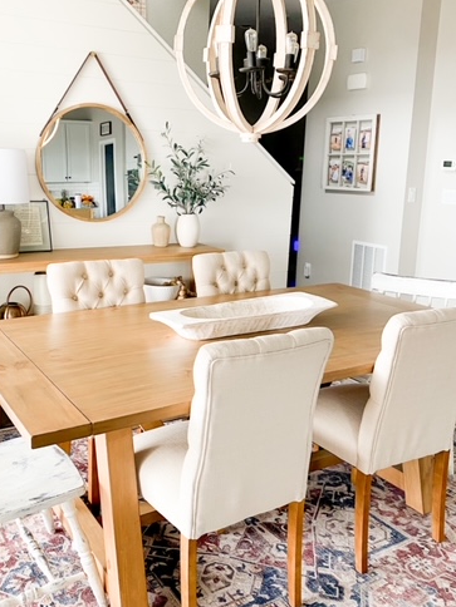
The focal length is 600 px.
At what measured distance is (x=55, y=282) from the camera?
2.62m

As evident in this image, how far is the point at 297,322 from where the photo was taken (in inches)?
93.6

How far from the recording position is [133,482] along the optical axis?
179 cm

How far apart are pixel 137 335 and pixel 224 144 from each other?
7.21 ft

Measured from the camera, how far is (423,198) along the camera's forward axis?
5.15 metres

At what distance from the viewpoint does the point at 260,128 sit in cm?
210

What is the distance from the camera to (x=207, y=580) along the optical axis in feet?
6.73

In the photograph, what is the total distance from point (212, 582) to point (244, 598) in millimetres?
127

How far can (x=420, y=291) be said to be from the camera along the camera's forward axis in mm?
2995

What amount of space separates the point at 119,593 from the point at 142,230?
2.49 m

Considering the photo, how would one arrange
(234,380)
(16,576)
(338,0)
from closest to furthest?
(234,380)
(16,576)
(338,0)

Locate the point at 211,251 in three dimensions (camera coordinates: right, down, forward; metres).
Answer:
(-0.10, -0.33, 3.77)

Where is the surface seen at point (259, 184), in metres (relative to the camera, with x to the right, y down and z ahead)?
(0.22, -0.84, 4.27)

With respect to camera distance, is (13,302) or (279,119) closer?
(279,119)

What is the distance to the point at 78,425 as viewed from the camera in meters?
1.47

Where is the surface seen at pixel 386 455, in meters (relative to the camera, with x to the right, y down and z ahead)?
(0.53, 0.51, 2.07)

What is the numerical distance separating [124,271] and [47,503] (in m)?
1.31

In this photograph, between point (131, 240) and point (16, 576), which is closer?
point (16, 576)

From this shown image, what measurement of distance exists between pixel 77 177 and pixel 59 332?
159 centimetres

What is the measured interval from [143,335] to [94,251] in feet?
4.74

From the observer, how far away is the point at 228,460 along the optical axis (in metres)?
1.64

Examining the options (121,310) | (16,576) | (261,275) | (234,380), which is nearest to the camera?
(234,380)

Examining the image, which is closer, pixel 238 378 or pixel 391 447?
pixel 238 378
